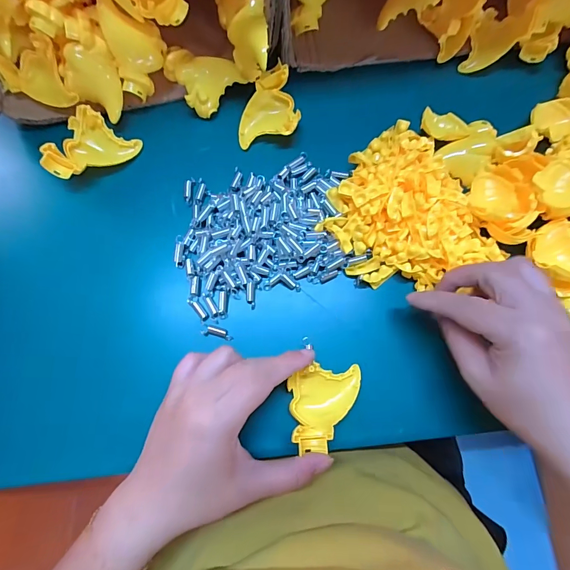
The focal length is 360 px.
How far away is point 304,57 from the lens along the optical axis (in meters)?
0.349

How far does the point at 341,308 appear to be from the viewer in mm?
311

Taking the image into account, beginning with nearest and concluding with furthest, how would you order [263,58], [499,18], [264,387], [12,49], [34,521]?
[264,387] < [263,58] < [12,49] < [499,18] < [34,521]

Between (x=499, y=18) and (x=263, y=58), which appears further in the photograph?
(x=499, y=18)

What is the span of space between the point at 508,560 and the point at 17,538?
0.554 meters

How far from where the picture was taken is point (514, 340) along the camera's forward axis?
0.701 feet

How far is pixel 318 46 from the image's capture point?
1.168 feet

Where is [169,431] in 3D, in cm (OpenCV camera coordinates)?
(-7.8, 9.9, 24.1)

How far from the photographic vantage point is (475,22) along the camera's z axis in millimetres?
352

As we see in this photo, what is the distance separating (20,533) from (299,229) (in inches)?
17.07

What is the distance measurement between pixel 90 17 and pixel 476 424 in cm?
44.8

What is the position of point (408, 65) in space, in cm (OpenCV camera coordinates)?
(12.5, -22.3, 36.4)

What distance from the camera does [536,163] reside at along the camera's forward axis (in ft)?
0.977

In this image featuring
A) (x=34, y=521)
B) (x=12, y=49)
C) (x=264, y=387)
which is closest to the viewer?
(x=264, y=387)

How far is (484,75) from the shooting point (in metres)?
0.369

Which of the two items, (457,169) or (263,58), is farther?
(457,169)

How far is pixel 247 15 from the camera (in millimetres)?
294

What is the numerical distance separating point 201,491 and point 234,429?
41mm

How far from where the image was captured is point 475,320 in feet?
0.757

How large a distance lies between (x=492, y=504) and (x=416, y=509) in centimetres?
23.4

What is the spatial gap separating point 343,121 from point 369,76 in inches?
1.89

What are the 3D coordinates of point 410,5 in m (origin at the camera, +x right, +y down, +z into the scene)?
(0.121, -0.269, 0.343)

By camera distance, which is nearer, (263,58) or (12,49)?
(263,58)
